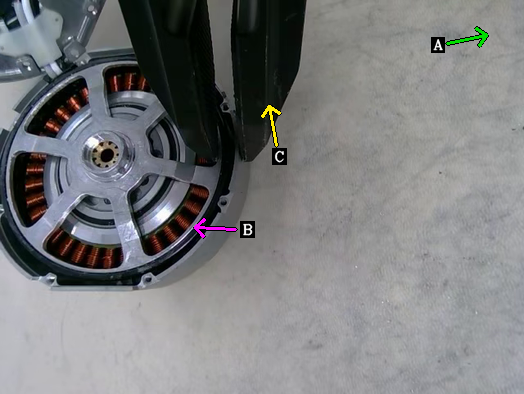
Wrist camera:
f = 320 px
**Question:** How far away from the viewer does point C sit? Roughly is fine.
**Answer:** I'd estimate 7 centimeters.

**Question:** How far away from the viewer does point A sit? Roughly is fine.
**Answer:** It's 12 centimeters away.

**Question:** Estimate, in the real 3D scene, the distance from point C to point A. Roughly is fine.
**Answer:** Looks like 10 centimeters.

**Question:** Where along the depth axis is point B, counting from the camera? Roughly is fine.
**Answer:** The depth is 11 centimeters.

